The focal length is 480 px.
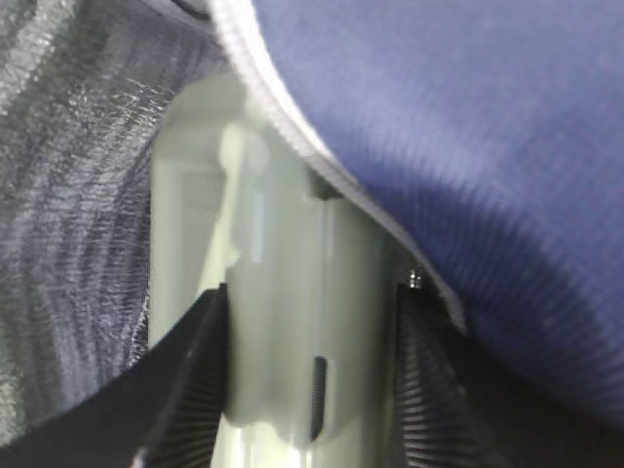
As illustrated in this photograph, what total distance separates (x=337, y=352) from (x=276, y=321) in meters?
0.013

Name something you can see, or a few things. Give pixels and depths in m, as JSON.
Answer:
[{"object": "lunch box", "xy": [283, 292], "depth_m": 0.093}]

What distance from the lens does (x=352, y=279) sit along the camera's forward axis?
0.092 metres

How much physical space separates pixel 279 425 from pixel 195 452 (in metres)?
0.019

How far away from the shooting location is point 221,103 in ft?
0.370

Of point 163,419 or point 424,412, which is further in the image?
point 424,412

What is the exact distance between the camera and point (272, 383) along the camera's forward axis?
9.5 centimetres

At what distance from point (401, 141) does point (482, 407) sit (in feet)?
0.138

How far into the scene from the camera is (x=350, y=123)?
8.1cm

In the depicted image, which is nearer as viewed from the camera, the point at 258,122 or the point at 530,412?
the point at 530,412

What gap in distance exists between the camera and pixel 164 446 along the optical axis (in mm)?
65

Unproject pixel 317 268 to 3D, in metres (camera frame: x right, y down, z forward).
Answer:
(0.001, 0.010, 0.091)

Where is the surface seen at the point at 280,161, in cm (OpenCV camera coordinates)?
(-0.7, -1.1, 9.4)

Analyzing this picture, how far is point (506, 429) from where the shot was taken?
0.208 feet

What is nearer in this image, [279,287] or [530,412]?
[530,412]

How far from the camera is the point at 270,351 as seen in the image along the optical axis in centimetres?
9.5

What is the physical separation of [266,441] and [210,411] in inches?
0.55

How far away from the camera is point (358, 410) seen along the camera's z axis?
0.094 m
